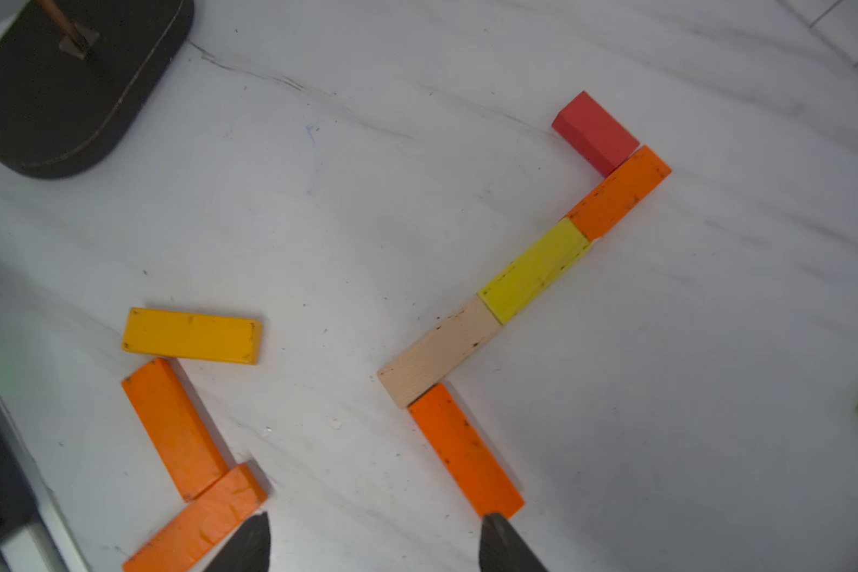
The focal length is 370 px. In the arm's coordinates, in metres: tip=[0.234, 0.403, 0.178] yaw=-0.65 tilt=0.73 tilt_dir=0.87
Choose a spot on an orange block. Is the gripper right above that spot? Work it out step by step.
Orange block: pixel (466, 452)
Going straight down, the gripper lands at: (366, 469)
Error right in the picture ≈ 0.065 m
Error up in the picture ≈ 0.012 m
Picture right, in the arm's axes = (cos(yaw), sin(yaw)) = (cos(-0.65), sin(-0.65)) = (0.796, -0.605)
Picture up, in the arm's axes = (-sin(yaw), cos(yaw)) = (0.605, 0.796)
Move = error right × picture right + error up × picture up = 0.065 × (0.796, -0.605) + 0.012 × (0.605, 0.796) = (0.059, -0.030) m
New position = tip + move = (0.234, 0.403) + (0.059, -0.030) = (0.293, 0.373) m
Distance to move = √(0.059² + (-0.030)²) = 0.066 m
Lined up (within 0.02 m)? 0.066 ≥ 0.02, so no
